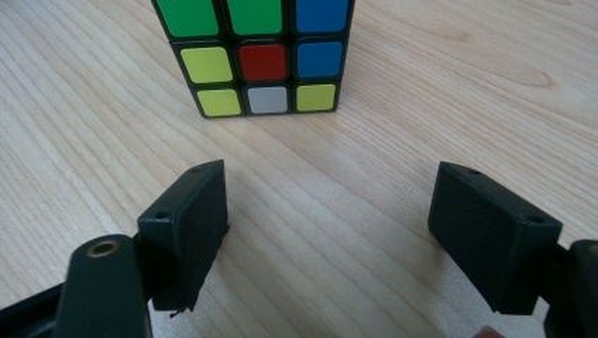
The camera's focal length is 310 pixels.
the surface at column 532, row 26 camera depth: 153 millimetres
the surface at column 219, row 171 range from camera: 84 millimetres
the surface at column 413, row 228 depth (from camera): 103 millimetres
the surface at column 423, row 148 depth estimate: 118 millimetres
shallower of the surface at column 457, row 97 and the surface at column 294, row 276: the surface at column 294, row 276
distance from the surface at column 457, row 97 to the surface at column 294, row 276: 101 millimetres
